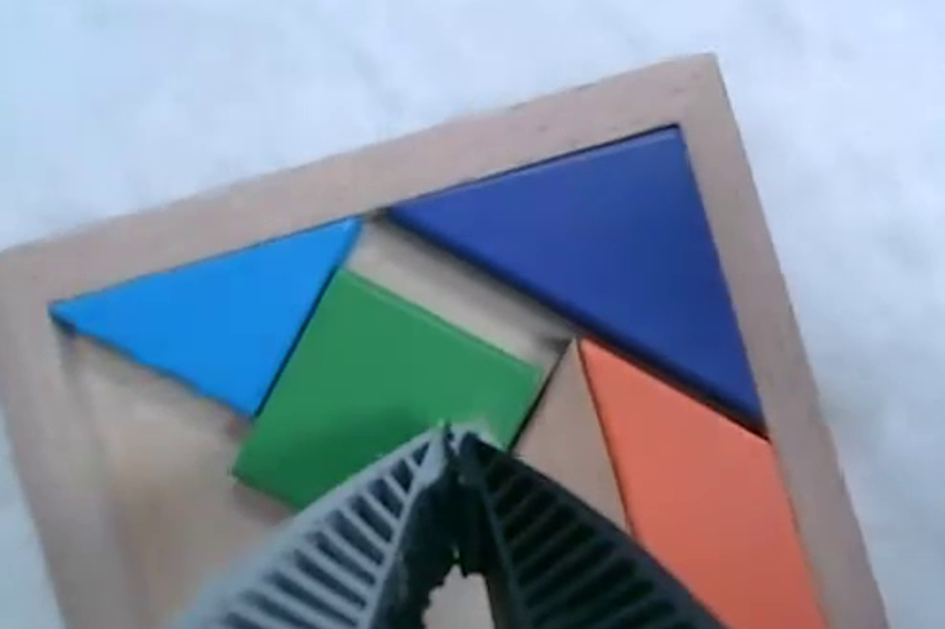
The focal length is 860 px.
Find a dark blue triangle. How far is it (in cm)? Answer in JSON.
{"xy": [592, 249], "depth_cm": 13.6}
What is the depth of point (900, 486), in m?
0.144
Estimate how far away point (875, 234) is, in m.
0.146
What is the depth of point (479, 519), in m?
0.111
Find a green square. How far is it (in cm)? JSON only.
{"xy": [395, 390], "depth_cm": 13.3}
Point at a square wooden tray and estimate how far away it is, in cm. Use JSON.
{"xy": [764, 276], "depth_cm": 13.8}
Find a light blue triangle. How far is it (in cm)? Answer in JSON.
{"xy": [209, 316], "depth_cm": 13.1}
